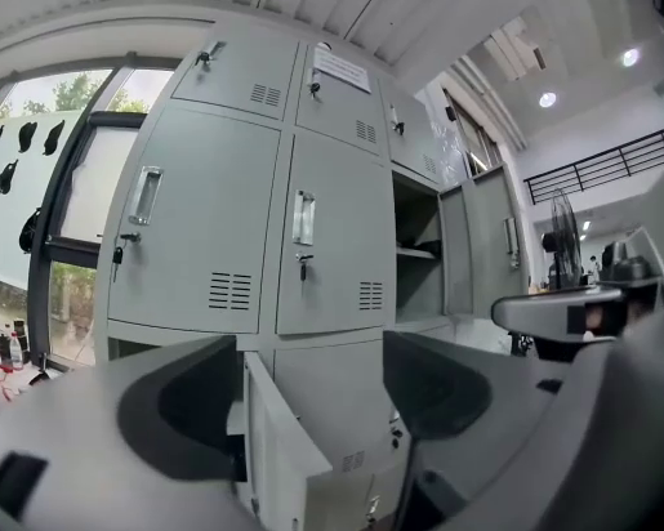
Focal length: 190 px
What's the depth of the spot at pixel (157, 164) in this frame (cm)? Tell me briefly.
Estimated at 23.8 cm.

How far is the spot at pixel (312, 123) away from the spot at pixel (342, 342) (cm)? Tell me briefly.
That's roughly 50.6 cm.

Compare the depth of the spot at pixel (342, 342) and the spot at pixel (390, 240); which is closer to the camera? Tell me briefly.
The spot at pixel (342, 342), by the look of it.

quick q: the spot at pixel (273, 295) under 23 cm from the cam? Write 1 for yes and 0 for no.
0

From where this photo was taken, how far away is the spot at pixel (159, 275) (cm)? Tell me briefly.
Approximately 24.5 cm.

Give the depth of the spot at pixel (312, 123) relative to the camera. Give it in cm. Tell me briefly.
The spot at pixel (312, 123) sits about 39.4 cm away.

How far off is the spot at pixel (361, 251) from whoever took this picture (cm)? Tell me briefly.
The spot at pixel (361, 251) sits about 42.9 cm away.

